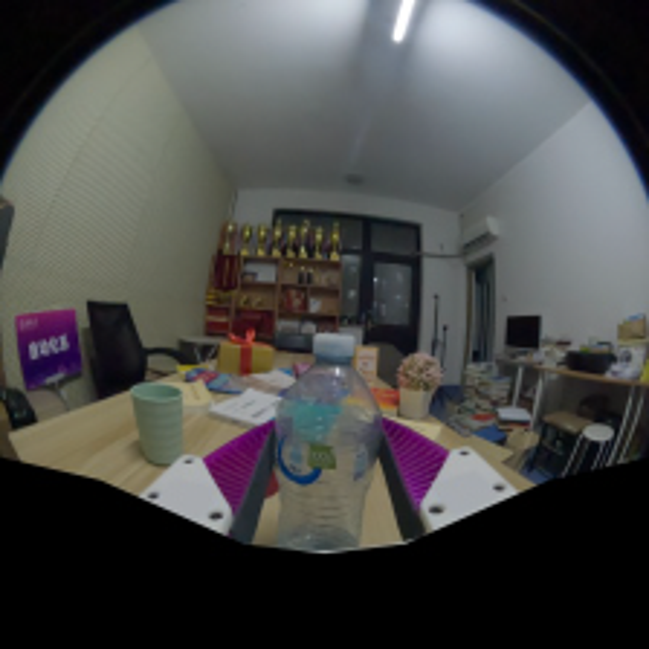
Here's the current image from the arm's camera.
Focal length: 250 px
Can you tell how far the point at (412, 207) is from the camera, in feet? ~11.9 ft.
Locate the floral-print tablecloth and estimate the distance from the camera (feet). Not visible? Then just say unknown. unknown
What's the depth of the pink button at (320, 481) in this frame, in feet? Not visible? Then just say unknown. unknown
Along the viewing direction, how far away is the yellow gift box at (247, 354), in feet? Not visible? Then just say unknown. ~2.9 ft.
Locate a pale green cup and estimate the distance from the camera (feet). Not visible? Then just say unknown. (160, 424), 0.8 ft
